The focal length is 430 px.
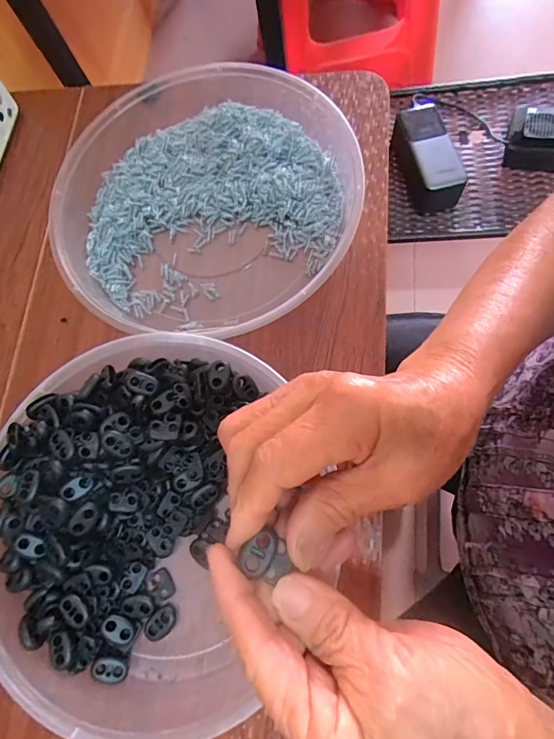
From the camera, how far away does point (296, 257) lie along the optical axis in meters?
0.33

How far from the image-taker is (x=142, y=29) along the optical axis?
109.5cm

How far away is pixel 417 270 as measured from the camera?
2.879 feet

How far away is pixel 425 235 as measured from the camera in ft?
1.85

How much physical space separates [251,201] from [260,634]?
0.29m

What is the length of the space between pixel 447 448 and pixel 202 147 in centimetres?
32.1

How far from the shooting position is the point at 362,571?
272 mm

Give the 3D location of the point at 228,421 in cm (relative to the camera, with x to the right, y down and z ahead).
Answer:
(-2.3, 2.5, 20.5)

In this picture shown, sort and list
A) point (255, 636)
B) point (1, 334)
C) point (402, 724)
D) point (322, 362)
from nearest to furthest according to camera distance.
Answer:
point (402, 724) < point (255, 636) < point (322, 362) < point (1, 334)

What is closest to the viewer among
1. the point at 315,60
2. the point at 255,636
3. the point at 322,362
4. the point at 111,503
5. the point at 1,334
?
the point at 255,636

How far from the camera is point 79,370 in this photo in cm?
29.1

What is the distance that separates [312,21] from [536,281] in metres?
1.28

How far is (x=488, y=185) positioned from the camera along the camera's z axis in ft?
1.89

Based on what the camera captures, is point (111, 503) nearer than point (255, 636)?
No

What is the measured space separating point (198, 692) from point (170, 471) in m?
0.13

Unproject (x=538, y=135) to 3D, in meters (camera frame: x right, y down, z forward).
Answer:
(0.333, -0.297, 0.545)

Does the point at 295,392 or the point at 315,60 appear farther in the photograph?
the point at 315,60

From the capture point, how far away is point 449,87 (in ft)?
2.04

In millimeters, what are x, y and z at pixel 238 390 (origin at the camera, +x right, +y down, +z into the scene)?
(-25, 14, 283)

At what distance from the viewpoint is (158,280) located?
33.9cm

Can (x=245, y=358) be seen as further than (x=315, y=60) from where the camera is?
No

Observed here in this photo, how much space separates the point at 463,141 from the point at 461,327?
1.705ft

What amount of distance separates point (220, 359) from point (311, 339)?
0.07 meters
